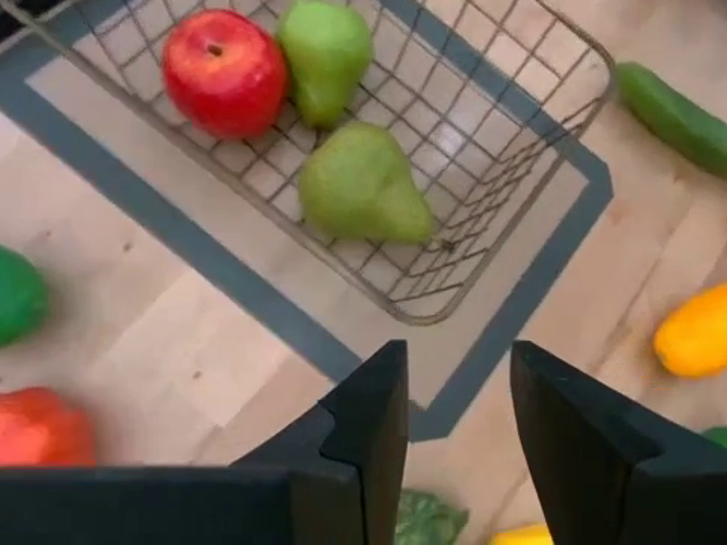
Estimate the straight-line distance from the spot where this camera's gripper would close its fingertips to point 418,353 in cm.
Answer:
25.9

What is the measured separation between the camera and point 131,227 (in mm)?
358

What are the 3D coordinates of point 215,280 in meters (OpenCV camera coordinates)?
(-0.103, 0.006, 0.357)

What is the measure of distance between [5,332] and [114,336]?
61 mm

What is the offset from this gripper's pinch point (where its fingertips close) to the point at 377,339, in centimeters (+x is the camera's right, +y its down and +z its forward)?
(-1.0, 2.9, 25.4)

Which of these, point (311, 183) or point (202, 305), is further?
point (202, 305)

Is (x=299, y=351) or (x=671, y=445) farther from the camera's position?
(x=299, y=351)

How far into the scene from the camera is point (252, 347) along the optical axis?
0.350 metres

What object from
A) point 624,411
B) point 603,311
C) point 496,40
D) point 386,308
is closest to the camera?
point 624,411

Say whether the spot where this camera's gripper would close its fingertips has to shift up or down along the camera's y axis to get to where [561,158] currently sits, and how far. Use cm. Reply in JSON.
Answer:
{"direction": "up", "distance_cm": 8.7}

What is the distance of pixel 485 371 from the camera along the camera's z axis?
365 mm

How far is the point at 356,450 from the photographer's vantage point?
61 mm

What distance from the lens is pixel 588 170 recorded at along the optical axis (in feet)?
1.361

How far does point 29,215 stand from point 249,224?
142 mm

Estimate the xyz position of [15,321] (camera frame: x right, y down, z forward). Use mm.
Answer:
(-194, 28, 294)

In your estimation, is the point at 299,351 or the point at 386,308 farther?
the point at 299,351

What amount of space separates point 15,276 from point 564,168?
1.309ft

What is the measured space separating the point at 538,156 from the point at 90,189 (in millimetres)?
346

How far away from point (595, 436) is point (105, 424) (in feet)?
1.112

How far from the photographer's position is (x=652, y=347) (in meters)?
0.386

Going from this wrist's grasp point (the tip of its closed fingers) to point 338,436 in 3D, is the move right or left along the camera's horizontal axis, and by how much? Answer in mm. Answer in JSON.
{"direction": "left", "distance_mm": 25}

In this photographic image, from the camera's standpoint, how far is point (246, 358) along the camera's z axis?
1.142ft

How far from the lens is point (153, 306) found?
349mm

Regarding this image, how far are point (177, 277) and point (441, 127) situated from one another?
0.235 meters

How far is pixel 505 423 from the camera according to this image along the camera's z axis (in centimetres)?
35.8

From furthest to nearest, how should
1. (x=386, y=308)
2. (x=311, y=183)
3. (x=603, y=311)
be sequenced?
(x=603, y=311) → (x=311, y=183) → (x=386, y=308)

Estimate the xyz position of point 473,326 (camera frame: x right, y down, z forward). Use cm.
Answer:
(8.5, 4.2, 37.2)
